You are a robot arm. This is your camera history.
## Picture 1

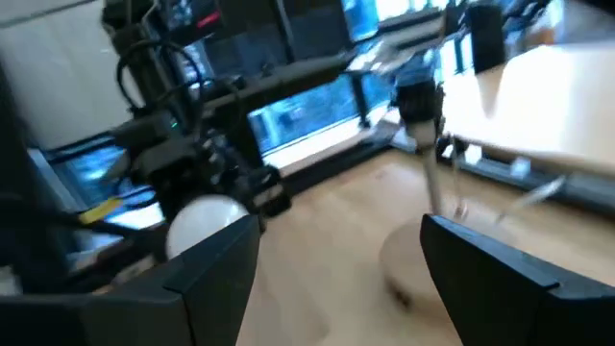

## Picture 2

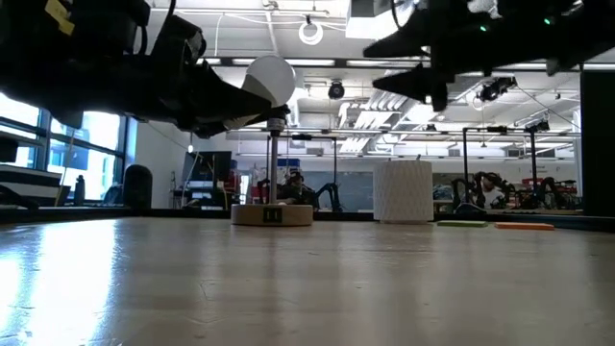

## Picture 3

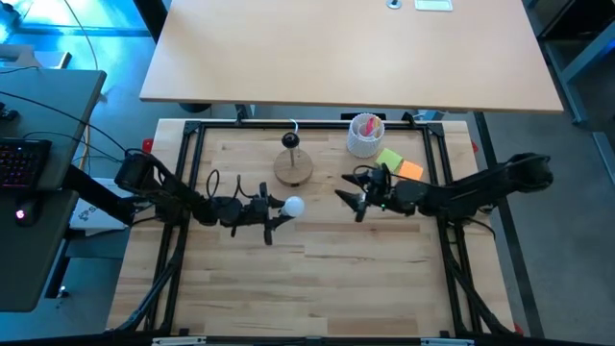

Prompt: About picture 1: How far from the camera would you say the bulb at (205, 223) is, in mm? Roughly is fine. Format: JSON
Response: {"answer_mm": 215}

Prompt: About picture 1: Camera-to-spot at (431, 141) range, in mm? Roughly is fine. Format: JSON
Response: {"answer_mm": 273}

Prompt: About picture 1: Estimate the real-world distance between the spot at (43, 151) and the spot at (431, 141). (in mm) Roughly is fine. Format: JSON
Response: {"answer_mm": 3072}

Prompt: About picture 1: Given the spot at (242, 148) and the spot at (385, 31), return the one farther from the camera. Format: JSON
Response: {"answer": "spot at (385, 31)"}

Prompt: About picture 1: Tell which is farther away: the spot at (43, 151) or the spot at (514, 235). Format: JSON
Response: {"answer": "spot at (43, 151)"}

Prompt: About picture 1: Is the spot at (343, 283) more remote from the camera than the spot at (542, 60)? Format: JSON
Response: {"answer": false}

